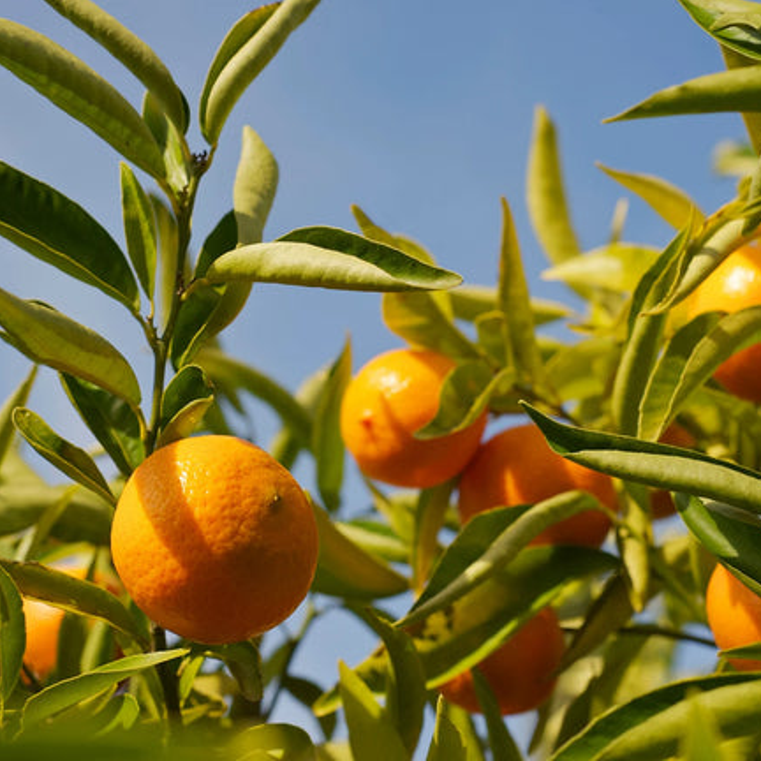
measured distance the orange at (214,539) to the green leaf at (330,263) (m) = 0.095
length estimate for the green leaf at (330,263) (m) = 0.069
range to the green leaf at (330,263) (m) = 0.495
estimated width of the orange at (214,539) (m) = 0.064
